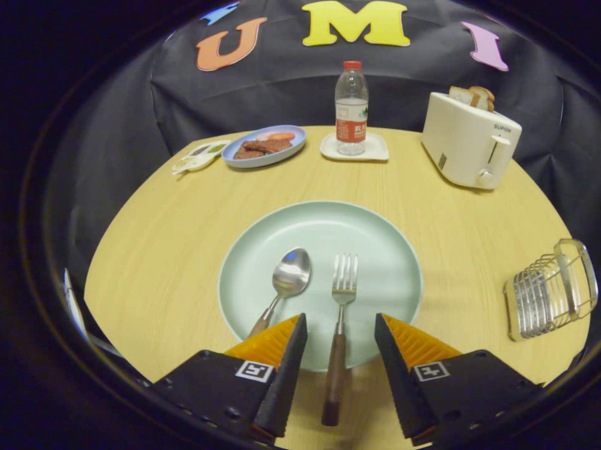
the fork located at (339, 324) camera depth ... 0.155 m
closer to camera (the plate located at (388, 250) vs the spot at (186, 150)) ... The plate located at (388, 250)
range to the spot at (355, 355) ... 0.133 m
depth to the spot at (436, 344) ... 0.074 m
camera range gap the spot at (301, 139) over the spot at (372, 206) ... 0.166 m
